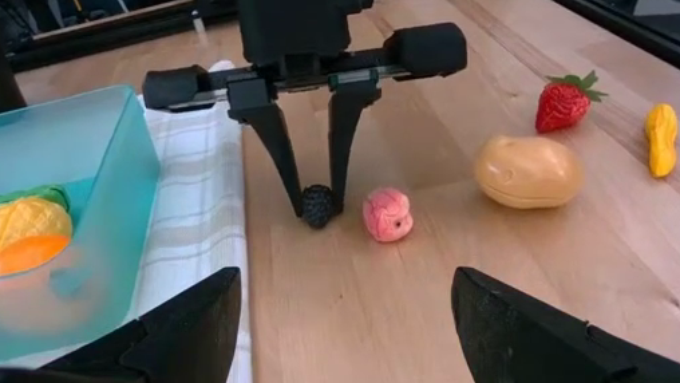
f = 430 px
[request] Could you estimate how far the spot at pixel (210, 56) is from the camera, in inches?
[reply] 20.6
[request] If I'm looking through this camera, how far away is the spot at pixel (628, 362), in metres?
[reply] 0.063
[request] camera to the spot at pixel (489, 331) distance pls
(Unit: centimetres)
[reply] 8.8
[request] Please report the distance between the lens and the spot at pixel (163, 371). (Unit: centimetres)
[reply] 6.1
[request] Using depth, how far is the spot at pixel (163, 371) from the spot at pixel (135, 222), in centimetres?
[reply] 23.0
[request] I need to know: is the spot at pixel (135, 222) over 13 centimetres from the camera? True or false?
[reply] true
